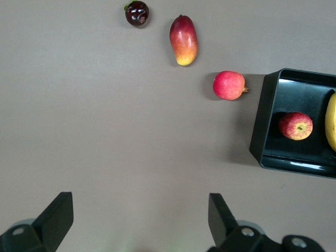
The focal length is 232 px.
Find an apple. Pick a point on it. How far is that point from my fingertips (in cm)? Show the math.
Where the fingertips would meet: at (140, 204), depth ≈ 16.4 cm
Apple: at (296, 126), depth ≈ 57.2 cm
Forward = object depth - fingertip depth = 57.2 - 16.4 = 40.8 cm
Right of the fingertips ≈ 36.3 cm
Down from the fingertips ≈ -4.1 cm
Straight-line distance = √(forward² + right² + down²) = √(40.8² + 36.3² + (-4.1)²) = 54.8 cm
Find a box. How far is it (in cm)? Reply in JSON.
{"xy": [266, 121], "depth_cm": 56.2}
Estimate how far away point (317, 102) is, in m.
0.628
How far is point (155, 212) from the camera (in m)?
0.697
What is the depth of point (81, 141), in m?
0.676
